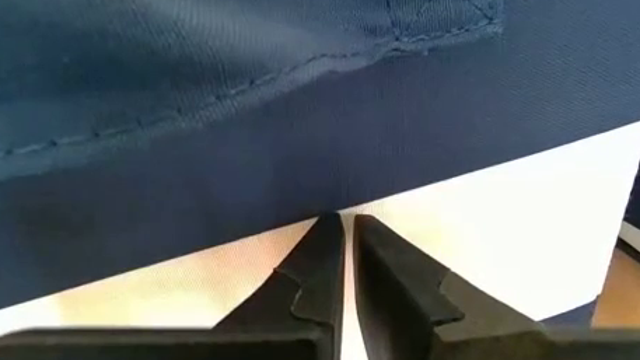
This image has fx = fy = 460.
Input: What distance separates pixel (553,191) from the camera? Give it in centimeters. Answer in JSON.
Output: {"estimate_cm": 12.0}
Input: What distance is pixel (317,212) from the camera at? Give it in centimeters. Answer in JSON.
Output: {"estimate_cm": 10.8}
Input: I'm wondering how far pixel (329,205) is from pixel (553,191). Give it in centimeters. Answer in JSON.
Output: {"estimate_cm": 6.0}
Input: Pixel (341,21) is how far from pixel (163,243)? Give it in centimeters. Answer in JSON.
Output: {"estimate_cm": 6.2}
